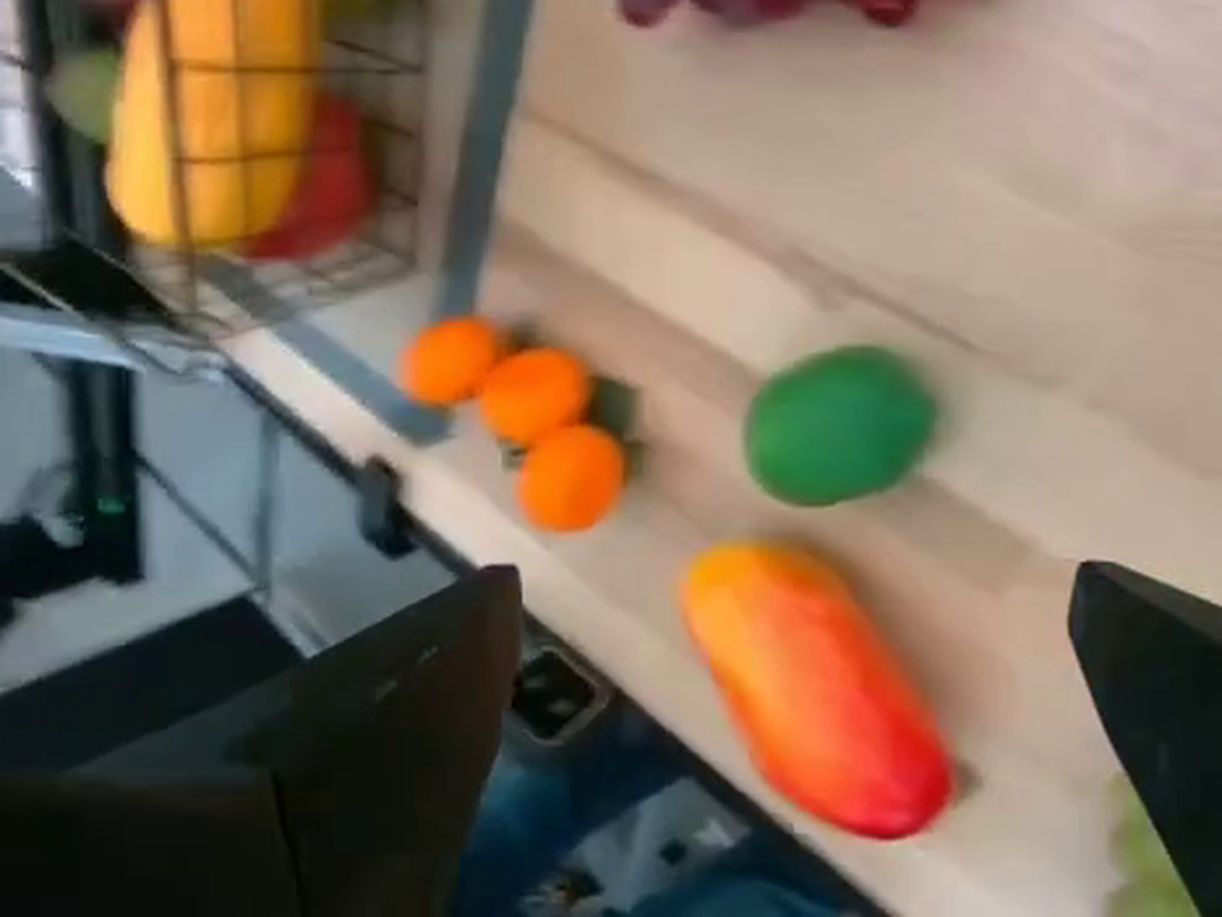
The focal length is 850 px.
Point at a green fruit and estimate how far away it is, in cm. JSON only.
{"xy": [842, 419], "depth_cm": 25.2}
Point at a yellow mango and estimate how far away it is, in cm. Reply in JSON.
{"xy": [244, 56], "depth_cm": 27.7}
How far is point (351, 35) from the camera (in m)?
0.364
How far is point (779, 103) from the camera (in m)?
0.275
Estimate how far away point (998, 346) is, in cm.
25.9
